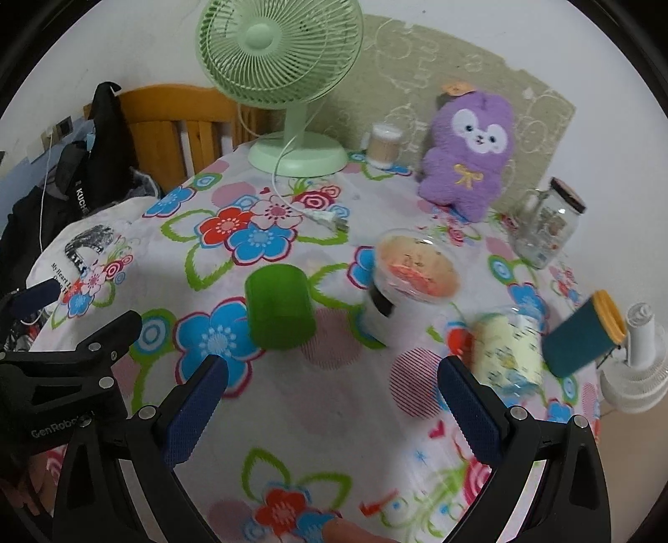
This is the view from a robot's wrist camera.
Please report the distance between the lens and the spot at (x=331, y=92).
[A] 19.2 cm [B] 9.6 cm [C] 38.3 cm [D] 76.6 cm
C
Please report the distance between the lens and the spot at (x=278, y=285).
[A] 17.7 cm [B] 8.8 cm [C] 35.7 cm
A
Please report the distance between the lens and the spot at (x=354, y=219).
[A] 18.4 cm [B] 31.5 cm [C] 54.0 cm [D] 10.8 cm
B
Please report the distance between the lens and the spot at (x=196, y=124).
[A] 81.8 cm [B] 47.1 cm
B
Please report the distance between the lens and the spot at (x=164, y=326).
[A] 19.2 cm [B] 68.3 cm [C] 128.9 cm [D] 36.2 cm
A
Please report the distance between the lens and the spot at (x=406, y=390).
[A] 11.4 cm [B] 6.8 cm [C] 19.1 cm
C
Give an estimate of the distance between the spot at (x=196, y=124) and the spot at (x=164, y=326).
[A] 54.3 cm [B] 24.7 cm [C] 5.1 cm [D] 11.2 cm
A
